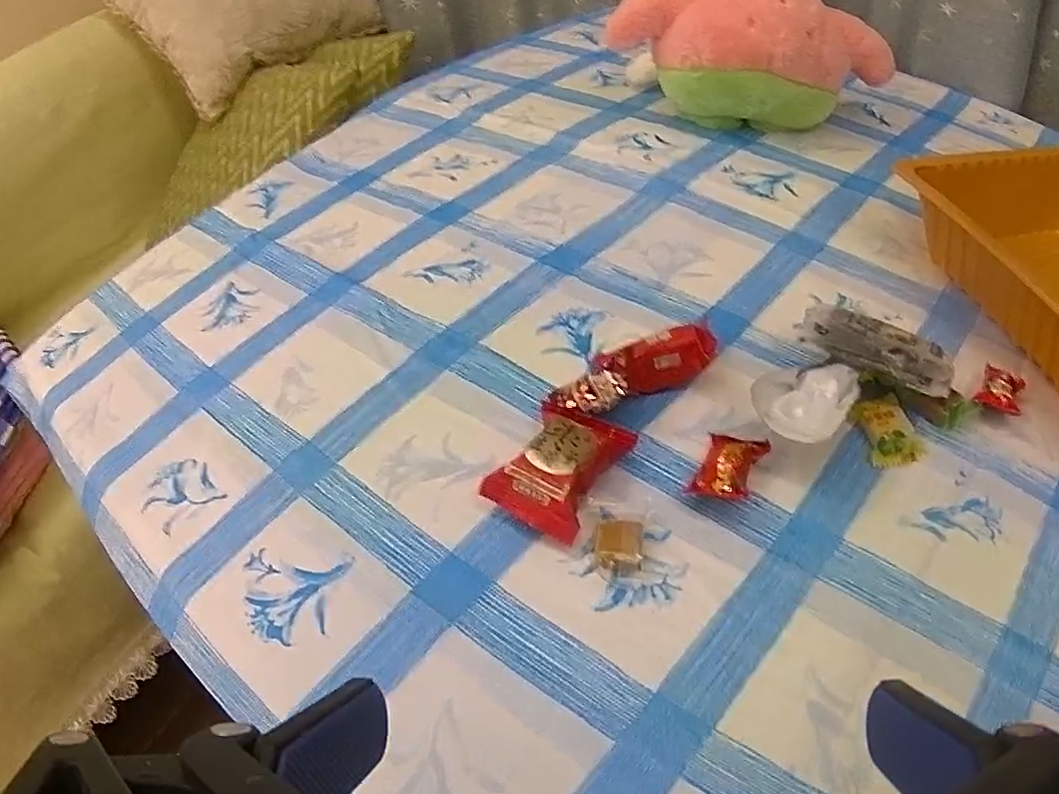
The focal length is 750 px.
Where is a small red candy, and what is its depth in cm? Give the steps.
Pixel: (724, 466)
Edge pixels: (714, 499), (742, 438)
Span in pixels = √((742 − 714)² + (499 − 438)²) = 67 px
Actual span ≈ 3.3 cm
Depth = focal length × actual span ÷ span in pixels = 750 × 3.3 ÷ 67 = 36.9 cm
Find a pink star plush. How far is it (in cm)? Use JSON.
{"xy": [748, 9], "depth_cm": 48.8}
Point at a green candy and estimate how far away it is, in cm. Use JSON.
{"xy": [888, 433], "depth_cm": 36.6}
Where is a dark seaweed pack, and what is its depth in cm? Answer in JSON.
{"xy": [879, 350], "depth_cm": 36.5}
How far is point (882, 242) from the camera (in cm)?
48.5
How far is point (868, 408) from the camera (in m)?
0.38
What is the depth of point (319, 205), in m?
0.54
